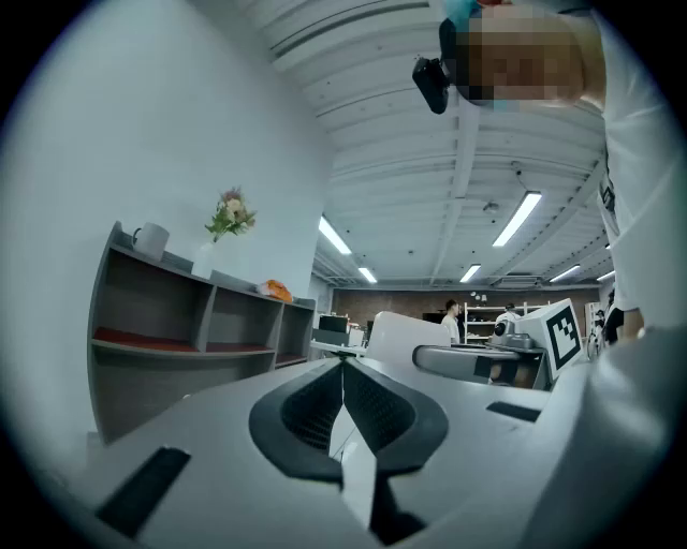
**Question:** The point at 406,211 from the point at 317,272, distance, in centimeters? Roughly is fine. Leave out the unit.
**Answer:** 287

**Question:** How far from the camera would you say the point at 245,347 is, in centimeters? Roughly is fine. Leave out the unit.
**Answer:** 55

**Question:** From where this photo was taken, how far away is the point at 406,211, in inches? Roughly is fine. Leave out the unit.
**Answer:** 96

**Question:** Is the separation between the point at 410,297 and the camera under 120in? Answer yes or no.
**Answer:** No

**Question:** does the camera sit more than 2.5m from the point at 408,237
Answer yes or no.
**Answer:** Yes

